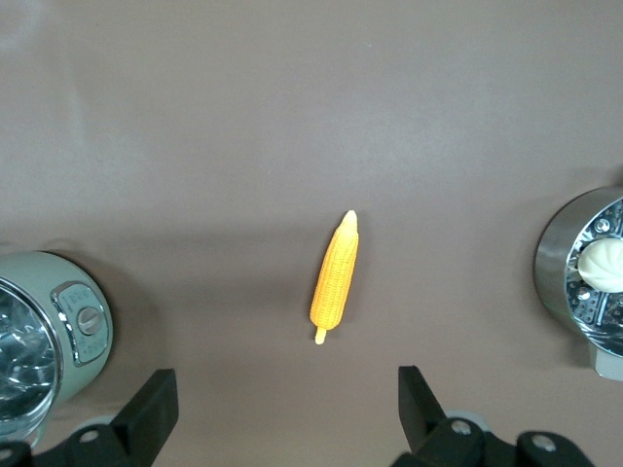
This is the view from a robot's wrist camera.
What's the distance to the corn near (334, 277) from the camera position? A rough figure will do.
The range from the camera to the corn near (334, 277) is 552 millimetres.
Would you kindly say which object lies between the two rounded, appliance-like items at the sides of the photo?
A yellow ear of corn lies on the surface between them.
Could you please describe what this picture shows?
A yellow ear of corn lies on a plain grey-beige surface, with a pale green rounded object with a knob at the left, a round silver object with a white centre at the right, and dark gripper fingers at the bottom.
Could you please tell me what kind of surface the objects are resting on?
A plain, smooth grey-beige surface
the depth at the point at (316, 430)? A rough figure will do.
Seen from the camera, the point at (316, 430) lies at a depth of 639 millimetres.
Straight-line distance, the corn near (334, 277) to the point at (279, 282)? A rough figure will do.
The point at (279, 282) lies at a distance from the corn near (334, 277) of about 100 millimetres.
